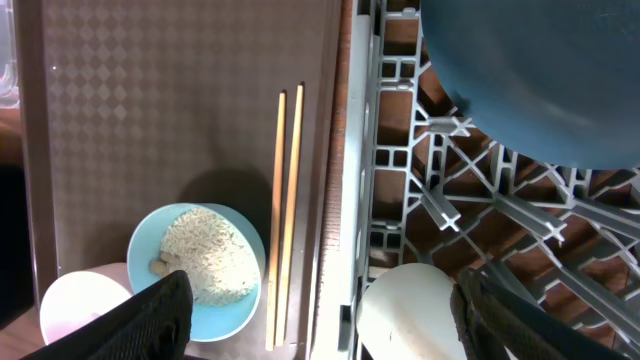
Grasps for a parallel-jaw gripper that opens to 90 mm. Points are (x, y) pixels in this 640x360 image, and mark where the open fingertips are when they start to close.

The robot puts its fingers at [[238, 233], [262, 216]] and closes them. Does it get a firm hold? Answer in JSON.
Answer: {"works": true}

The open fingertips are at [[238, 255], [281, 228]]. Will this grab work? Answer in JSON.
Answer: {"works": true}

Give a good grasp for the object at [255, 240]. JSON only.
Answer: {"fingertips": [[239, 239], [268, 219]]}

